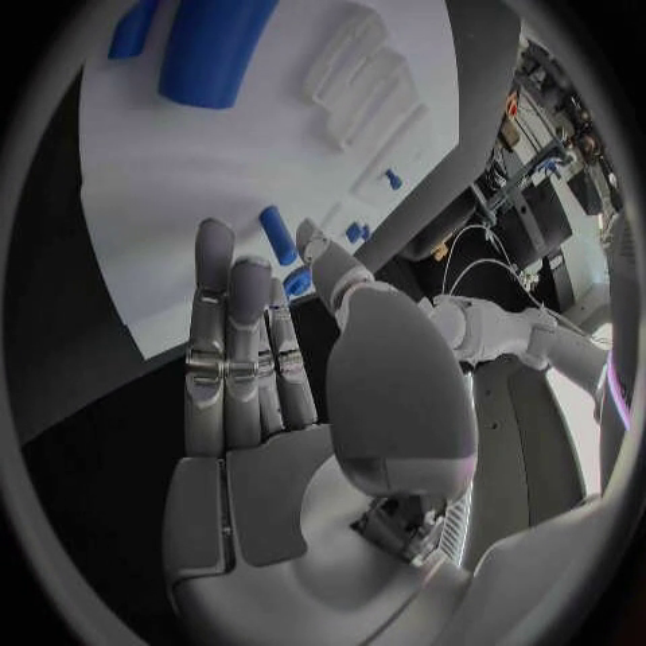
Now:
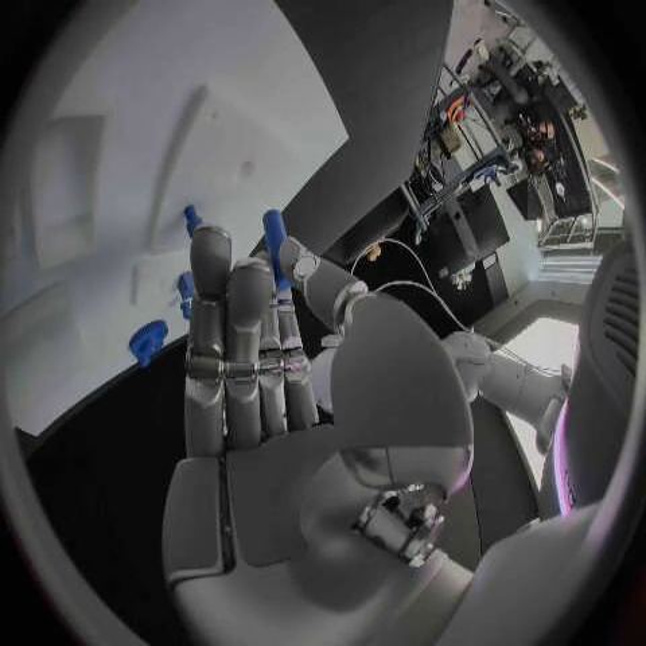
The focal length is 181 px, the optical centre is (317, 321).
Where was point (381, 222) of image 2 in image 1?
[449, 221]
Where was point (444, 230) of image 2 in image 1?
[512, 225]
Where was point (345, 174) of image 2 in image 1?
[447, 171]
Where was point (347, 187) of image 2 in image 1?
[445, 182]
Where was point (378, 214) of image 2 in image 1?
[448, 212]
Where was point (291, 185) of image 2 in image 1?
[423, 174]
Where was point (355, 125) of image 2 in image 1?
[461, 137]
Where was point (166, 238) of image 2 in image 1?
[366, 188]
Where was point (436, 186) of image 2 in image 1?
[500, 181]
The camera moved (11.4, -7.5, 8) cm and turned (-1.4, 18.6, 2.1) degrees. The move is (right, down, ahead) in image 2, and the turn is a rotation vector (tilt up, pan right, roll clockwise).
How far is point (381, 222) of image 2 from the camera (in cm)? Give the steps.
Same point in image 1: (449, 221)
Lens distortion: too large to triangulate
Estimated depth: about 121.1 cm
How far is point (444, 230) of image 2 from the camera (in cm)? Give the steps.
Same point in image 1: (512, 225)
Lens distortion: too large to triangulate
Estimated depth: about 84.4 cm
